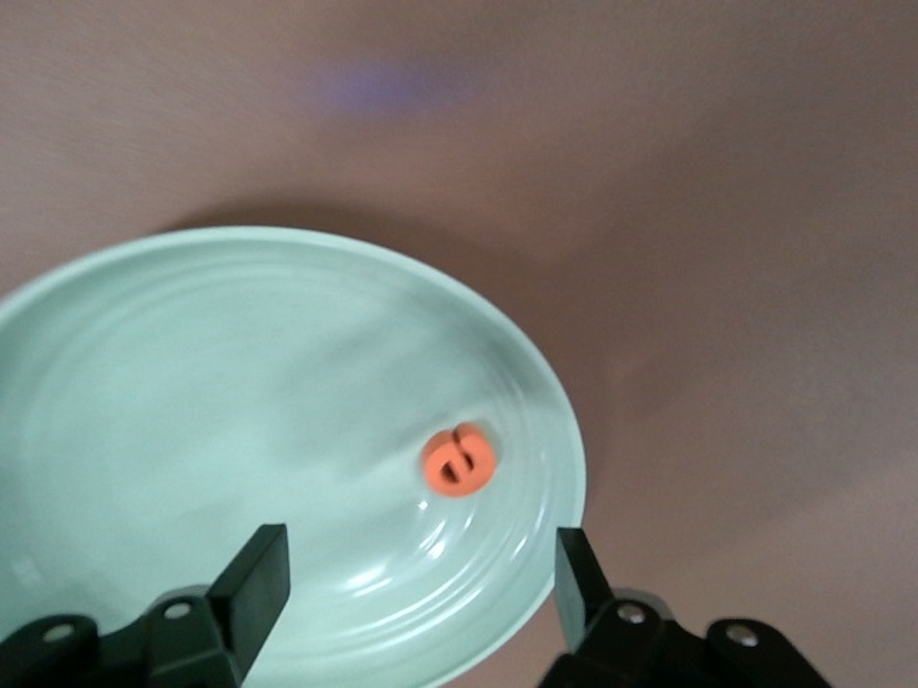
left/right shift for the pale green plate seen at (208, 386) (millimetres) = 69 to the left
fingertip advance needed to reach the pale green plate (millimetres) = 16
